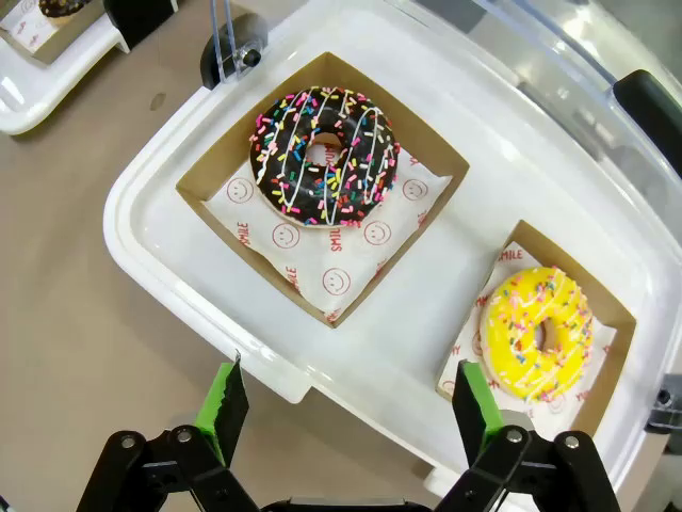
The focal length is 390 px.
<question>Does the camera see the surface at <537, 112> at a greater distance than the surface at <85, 203>?</question>
<answer>Yes.</answer>
<question>please estimate depth for the surface at <476, 383>
Answer in inches.</question>
<answer>4.6in.</answer>
<question>How far away from the viewer does the surface at <378, 127> sit (inches)?</question>
<answer>9.0in.</answer>
<question>How far back from the lens is the surface at <123, 178> (inches)?</question>
<answer>8.6in.</answer>
